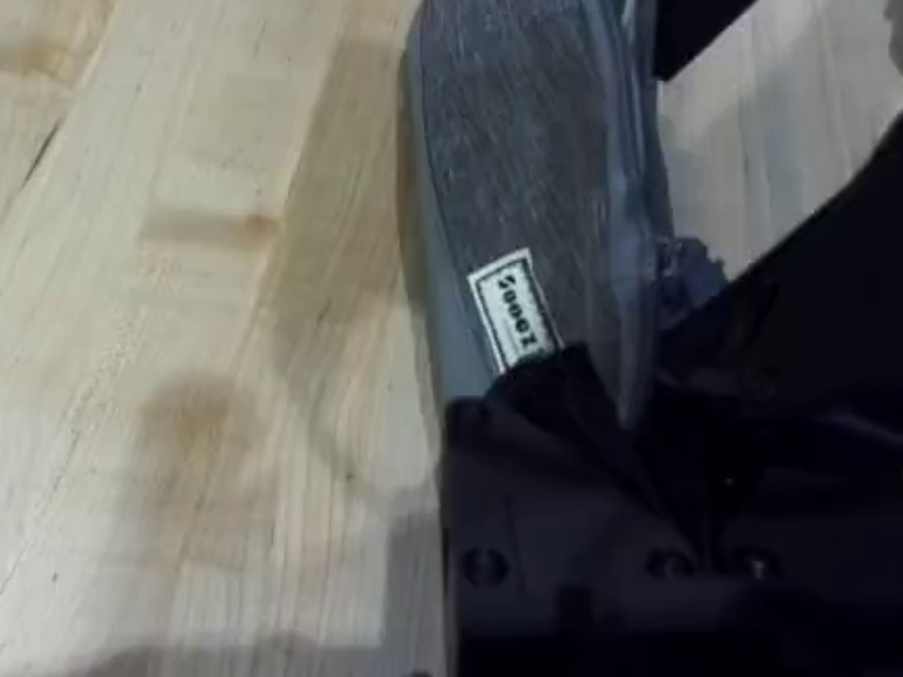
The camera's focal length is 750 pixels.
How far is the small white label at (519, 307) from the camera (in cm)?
21.9
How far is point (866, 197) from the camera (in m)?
0.123
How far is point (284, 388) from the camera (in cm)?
24.4
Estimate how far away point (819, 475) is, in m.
0.139
